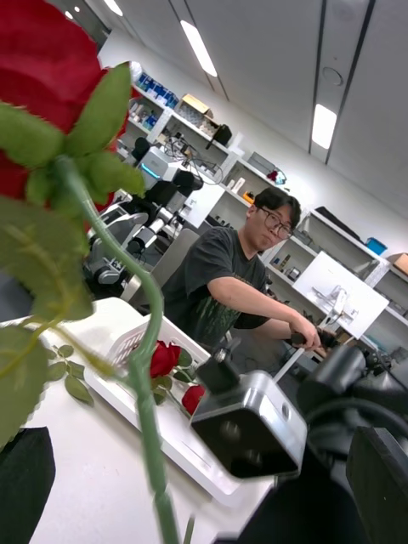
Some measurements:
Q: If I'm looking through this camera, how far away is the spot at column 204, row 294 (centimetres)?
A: 119.2
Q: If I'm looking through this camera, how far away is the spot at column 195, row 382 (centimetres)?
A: 83.0
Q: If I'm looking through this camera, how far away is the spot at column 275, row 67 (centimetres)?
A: 388.5
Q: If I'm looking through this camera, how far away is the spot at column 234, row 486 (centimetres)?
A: 58.3
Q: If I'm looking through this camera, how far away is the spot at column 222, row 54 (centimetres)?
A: 451.0
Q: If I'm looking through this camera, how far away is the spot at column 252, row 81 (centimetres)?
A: 461.2
